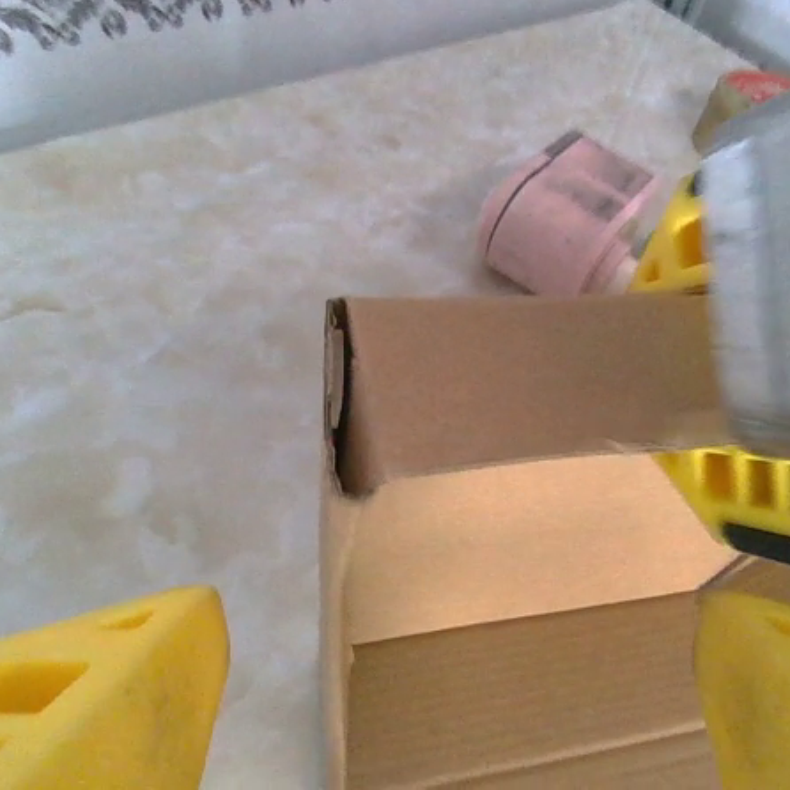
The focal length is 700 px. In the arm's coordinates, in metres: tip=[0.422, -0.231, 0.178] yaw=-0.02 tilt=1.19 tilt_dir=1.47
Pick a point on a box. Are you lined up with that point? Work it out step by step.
Box: at (557, 666)
Going straight down, the gripper lands: below the image
Offset right in the image ≈ 0.068 m
Offset up in the image ≈ 0.051 m
Image right, in the arm's axes = (cos(yaw), sin(yaw)) = (cos(-0.02), sin(-0.02)) = (1.000, -0.020)
Image up, in the arm's axes = (-sin(yaw), cos(yaw)) = (0.020, 1.000)
Move = offset right × image right + offset up × image up = 0.068 × (1.000, -0.020) + 0.051 × (0.020, 1.000) = (0.069, 0.050) m
Goal = tip + move = (0.422, -0.231) + (0.069, 0.050) = (0.491, -0.181) m
Distance to move = √(0.069² + 0.050²) = 0.085 m
Lined up (within 0.02 m)? 0.085 ≥ 0.02, so no
